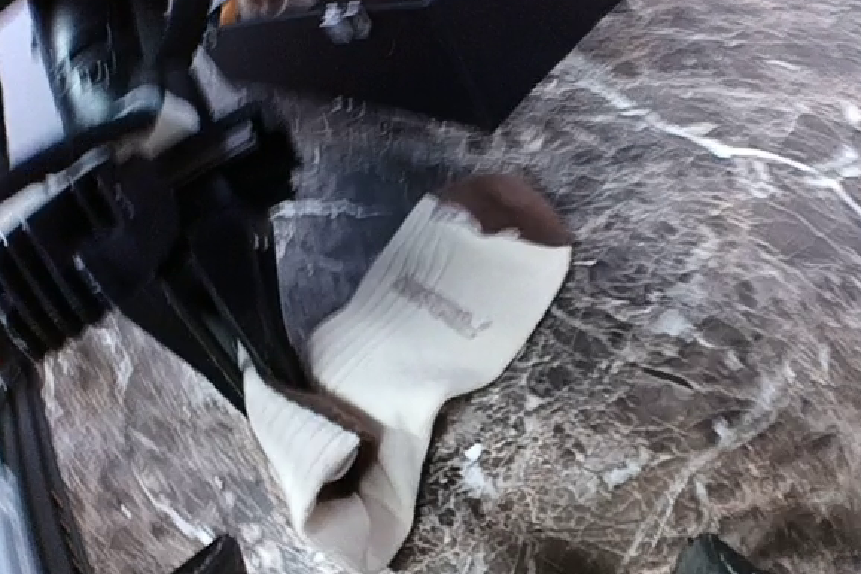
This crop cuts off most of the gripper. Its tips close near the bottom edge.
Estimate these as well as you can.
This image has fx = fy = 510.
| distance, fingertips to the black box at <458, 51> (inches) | 7.8 |
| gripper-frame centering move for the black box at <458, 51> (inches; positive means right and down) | -0.1, -4.0 |
